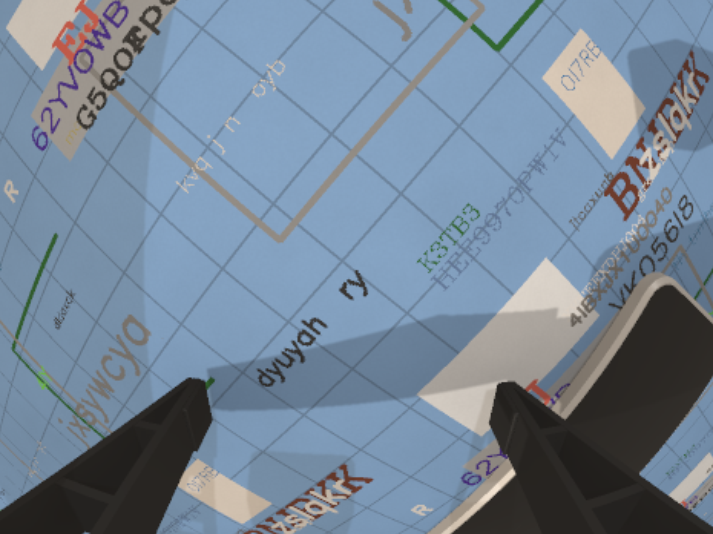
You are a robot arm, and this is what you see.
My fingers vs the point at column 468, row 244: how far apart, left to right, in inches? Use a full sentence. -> The lateral move that lines the hand up with the point at column 468, row 244 is 1.2 inches to the right.
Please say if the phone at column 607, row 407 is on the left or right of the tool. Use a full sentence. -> Relative to the end effector, the phone at column 607, row 407 falls on the right.
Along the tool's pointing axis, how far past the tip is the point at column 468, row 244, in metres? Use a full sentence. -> The remaining forward travel before the fingers are even with the point at column 468, row 244 is 0.006 metres.
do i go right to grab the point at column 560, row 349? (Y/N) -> Y
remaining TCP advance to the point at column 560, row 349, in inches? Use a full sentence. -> The approach-axis offset between the TCP and the point at column 560, row 349 is 0.2 inches.
